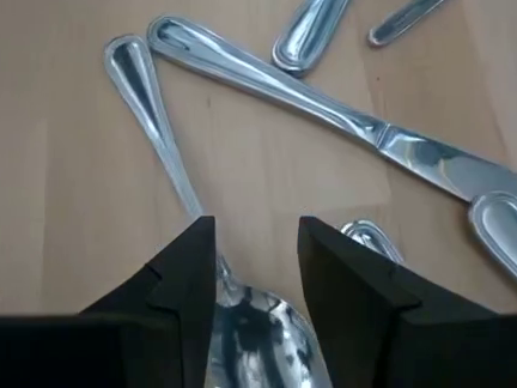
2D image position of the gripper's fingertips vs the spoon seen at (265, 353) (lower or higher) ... Higher.
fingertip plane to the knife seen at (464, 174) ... 0.046 meters.
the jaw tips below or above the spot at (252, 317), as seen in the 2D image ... Above.
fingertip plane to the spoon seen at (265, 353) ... 0.009 meters.
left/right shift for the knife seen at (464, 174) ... 0.085 meters to the right.
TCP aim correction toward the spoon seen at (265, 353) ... 0.006 meters to the right, 0.050 meters down.
